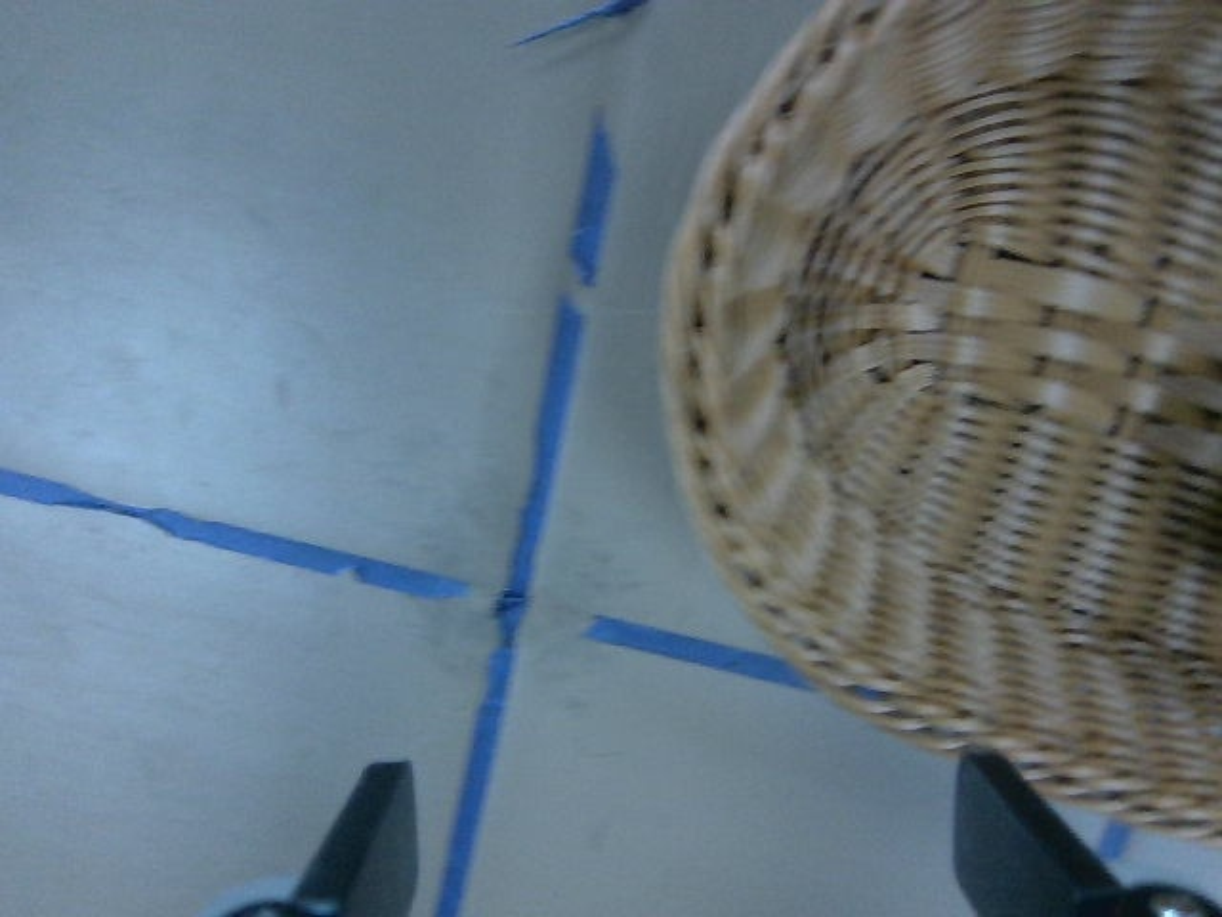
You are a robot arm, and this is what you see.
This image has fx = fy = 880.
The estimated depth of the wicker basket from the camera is 0.284 metres.
